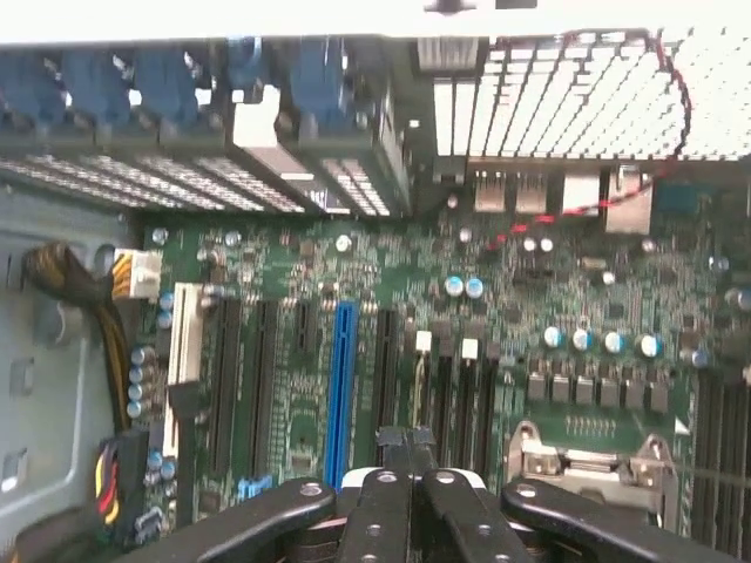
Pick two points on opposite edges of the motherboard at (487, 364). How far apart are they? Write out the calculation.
True span: about 27.6 cm
Opposite edges: (134, 360), (721, 367)
Span in pixels = sqrt((721 - 134)^2 + (367 - 360)^2) = 587 px
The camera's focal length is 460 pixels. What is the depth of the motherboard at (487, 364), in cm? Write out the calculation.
Distance = focal length * true span / span in pixels = 460 * 27.6 / 587 = 21.6 cm
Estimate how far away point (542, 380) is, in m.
0.208
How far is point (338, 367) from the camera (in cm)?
22.0
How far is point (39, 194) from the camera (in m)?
0.190
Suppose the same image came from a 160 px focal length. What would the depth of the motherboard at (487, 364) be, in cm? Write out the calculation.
Distance = focal length * true span / span in pixels = 160 * 27.6 / 587 = 7.5 cm
